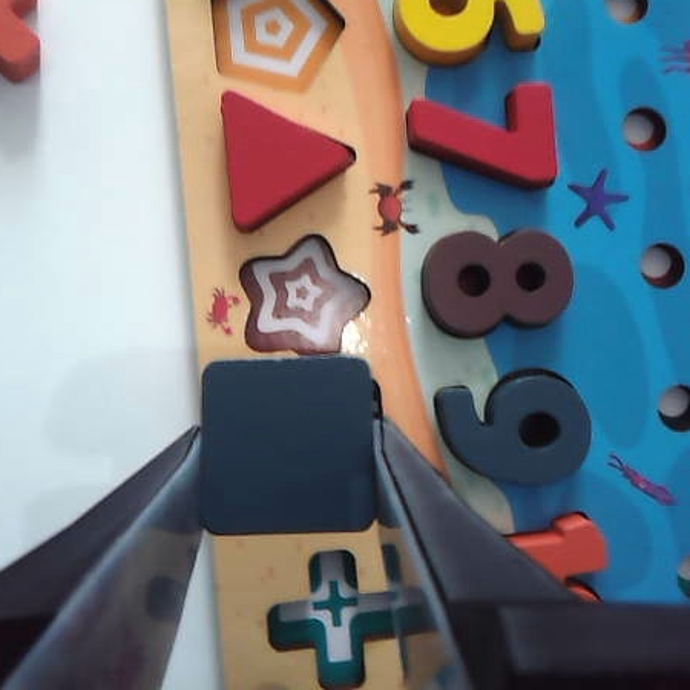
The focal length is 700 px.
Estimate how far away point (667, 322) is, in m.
0.171
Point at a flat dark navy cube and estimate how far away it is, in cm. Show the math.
Location: (287, 445)
Edges: (288, 360), (290, 534)
Apparent size = √((290 − 288)² + (534 − 360)²) = 174 px
Actual size ≈ 2.8 cm
Depth = focal length × actual size / apparent size = 700 × 2.8 / 174 = 11.3 cm
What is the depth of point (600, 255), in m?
0.171
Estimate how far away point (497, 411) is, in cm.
16.3
